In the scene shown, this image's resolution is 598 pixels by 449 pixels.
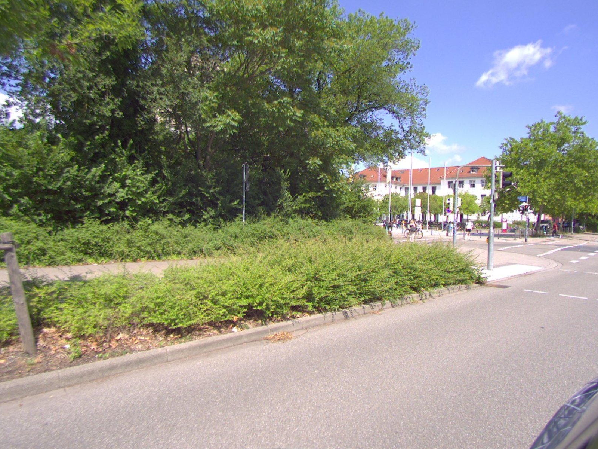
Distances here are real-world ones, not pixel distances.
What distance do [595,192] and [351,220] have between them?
36.0 metres

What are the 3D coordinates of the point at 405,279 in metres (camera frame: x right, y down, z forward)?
(2.02, 1.00, 7.20)

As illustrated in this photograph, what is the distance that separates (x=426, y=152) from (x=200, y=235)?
21.7 meters

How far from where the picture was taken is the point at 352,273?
6256 mm

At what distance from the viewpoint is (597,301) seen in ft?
25.6

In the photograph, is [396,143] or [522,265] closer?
[522,265]

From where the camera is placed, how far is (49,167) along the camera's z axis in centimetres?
919

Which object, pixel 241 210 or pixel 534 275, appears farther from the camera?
pixel 241 210

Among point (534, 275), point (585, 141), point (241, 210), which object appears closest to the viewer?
point (534, 275)

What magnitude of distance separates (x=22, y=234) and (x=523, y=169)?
4102cm

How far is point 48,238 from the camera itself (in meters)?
9.19

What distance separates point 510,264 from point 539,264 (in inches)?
61.6

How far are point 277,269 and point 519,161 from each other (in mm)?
41995

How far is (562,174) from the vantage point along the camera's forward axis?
1449 inches

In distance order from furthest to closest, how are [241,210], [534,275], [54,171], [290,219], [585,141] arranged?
1. [585,141]
2. [290,219]
3. [241,210]
4. [534,275]
5. [54,171]

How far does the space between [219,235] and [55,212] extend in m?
4.67

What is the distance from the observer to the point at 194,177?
43.0 ft

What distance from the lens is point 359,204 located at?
1973 centimetres

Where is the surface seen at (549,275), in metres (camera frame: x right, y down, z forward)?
(7.40, 1.47, 11.44)

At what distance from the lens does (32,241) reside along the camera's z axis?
8378 mm

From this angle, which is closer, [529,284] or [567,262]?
[529,284]

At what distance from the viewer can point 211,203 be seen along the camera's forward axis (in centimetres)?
1369

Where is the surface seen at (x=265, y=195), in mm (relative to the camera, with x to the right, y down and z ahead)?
(-1376, -1136, 15243)
